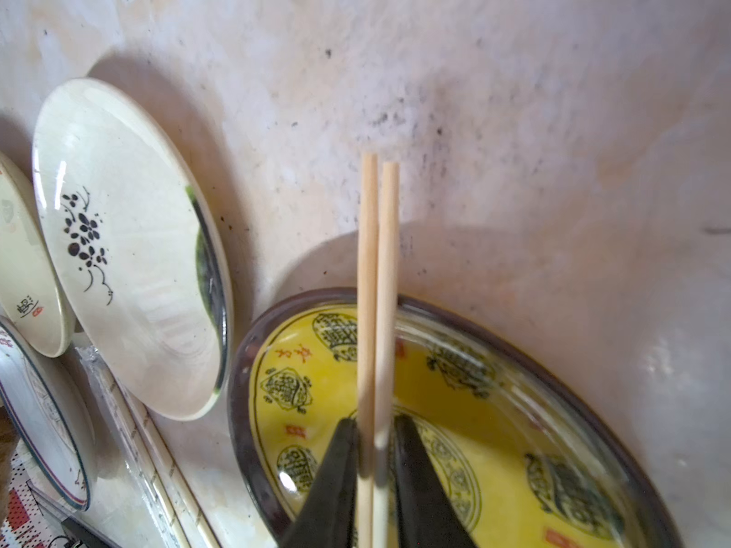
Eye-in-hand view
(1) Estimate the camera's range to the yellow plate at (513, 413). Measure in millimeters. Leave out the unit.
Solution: 86
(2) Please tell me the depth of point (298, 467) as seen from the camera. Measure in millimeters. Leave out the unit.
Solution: 146
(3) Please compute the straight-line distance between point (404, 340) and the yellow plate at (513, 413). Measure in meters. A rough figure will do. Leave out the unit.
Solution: 0.04
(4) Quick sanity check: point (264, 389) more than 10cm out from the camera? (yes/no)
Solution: yes
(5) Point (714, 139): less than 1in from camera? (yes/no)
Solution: no
